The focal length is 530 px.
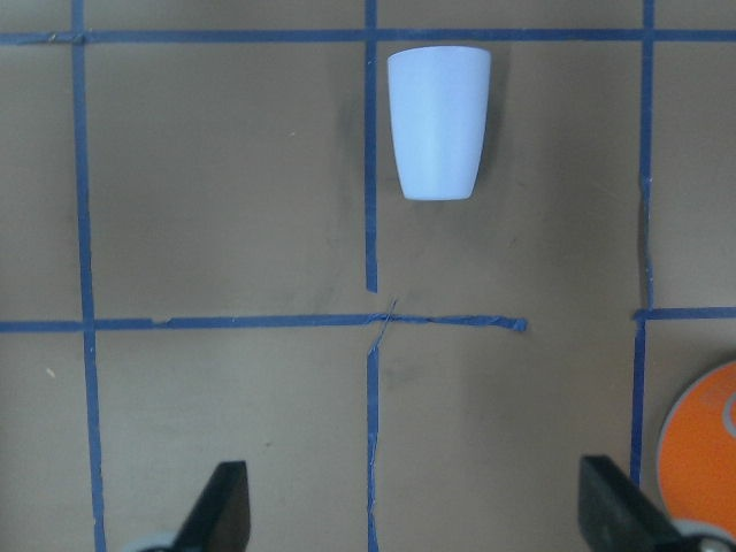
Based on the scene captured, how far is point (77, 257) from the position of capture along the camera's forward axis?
45.3cm

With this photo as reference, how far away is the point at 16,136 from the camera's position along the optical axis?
1.453ft

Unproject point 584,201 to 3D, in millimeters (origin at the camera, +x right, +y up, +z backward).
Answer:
(186, 66, -460)

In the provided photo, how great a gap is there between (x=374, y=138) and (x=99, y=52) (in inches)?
9.33

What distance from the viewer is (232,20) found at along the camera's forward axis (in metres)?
0.439

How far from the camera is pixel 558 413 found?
0.475 m

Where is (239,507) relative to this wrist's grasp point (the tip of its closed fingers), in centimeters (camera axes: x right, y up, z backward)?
(-4.5, -0.1, 2.4)

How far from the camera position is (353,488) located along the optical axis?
47.6 cm

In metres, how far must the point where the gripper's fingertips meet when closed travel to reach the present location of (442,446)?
0.332

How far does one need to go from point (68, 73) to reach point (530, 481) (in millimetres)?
530

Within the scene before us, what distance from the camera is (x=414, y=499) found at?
0.478 metres

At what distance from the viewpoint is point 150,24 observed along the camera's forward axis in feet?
1.437

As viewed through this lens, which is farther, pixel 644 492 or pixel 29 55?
pixel 644 492

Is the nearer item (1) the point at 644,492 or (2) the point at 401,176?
(2) the point at 401,176

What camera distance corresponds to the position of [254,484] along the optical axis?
0.474 meters

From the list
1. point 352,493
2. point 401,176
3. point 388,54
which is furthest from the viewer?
point 352,493

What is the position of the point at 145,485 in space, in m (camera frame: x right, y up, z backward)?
(-0.198, -0.184, -0.471)

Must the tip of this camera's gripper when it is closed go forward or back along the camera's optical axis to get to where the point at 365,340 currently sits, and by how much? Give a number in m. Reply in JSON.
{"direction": "forward", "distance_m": 0.305}

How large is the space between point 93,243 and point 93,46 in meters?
0.162

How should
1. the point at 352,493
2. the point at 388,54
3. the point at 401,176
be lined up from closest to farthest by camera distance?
the point at 401,176 → the point at 388,54 → the point at 352,493

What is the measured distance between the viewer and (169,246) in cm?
45.4

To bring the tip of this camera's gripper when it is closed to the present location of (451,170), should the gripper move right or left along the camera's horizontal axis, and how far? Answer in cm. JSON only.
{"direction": "right", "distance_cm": 4.9}

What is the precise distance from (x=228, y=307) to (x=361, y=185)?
0.509ft

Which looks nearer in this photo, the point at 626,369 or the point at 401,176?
the point at 401,176

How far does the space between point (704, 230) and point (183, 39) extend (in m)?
0.472

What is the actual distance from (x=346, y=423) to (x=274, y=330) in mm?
104

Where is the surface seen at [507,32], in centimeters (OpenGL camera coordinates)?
(11.6, 20.6, -44.8)
